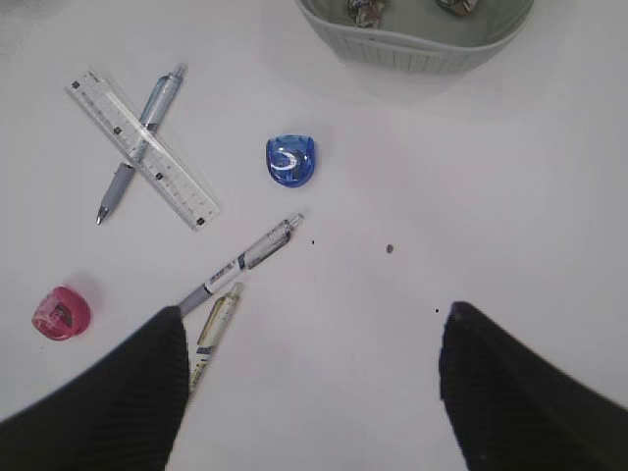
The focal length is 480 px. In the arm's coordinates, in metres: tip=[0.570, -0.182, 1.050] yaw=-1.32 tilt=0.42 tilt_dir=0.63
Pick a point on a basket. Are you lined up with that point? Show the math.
Basket: at (435, 53)
Spot straight below the gripper: (359, 236)
Gap right in the picture ≈ 0.049 m
Gap up in the picture ≈ 0.118 m
Picture right, in the arm's axes = (cos(yaw), sin(yaw)) = (cos(-1.32), sin(-1.32)) = (0.248, -0.969)
Picture up, in the arm's axes = (-sin(yaw), cos(yaw)) = (0.969, 0.248)
Move = gap right · picture right + gap up · picture up = 0.049 · (0.248, -0.969) + 0.118 · (0.969, 0.248) = (0.126, -0.018) m
Goal = tip + move = (0.570, -0.182) + (0.126, -0.018) = (0.696, -0.200) m
Distance to move = √(0.126² + (-0.018)²) = 0.127 m
Lined up (within 0.02 m)? 0.127 ≥ 0.02, so no
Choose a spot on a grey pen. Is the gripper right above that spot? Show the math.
Grey pen: at (169, 83)
Spot straight below the gripper: (359, 236)
Gap right in the picture ≈ -0.155 m
Gap up in the picture ≈ 0.124 m
Picture right, in the arm's axes = (cos(yaw), sin(yaw)) = (cos(-1.32), sin(-1.32)) = (0.248, -0.969)
Picture up, in the arm's axes = (-sin(yaw), cos(yaw)) = (0.969, 0.248)
Move = gap right · picture right + gap up · picture up = -0.155 · (0.248, -0.969) + 0.124 · (0.969, 0.248) = (0.082, 0.181) m
Goal = tip + move = (0.570, -0.182) + (0.082, 0.181) = (0.652, -0.001) m
Distance to move = √(0.082² + 0.181²) = 0.199 m
Lined up (within 0.02 m)? 0.199 ≥ 0.02, so no
